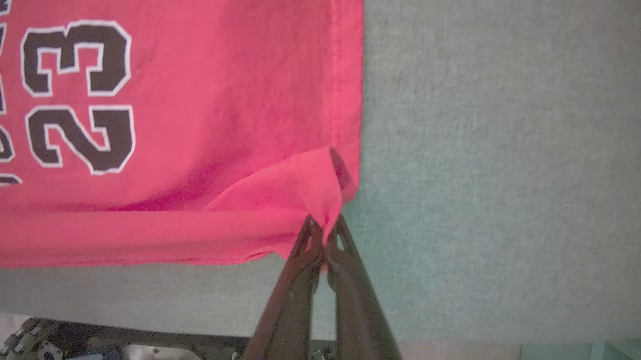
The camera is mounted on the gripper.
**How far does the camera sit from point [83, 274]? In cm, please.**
17.6 cm

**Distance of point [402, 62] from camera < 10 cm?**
nope

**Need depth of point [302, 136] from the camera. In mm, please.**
143 mm

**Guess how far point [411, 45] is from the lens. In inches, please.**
5.2 in

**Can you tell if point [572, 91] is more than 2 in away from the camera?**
yep

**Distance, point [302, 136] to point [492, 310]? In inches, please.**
6.7 in

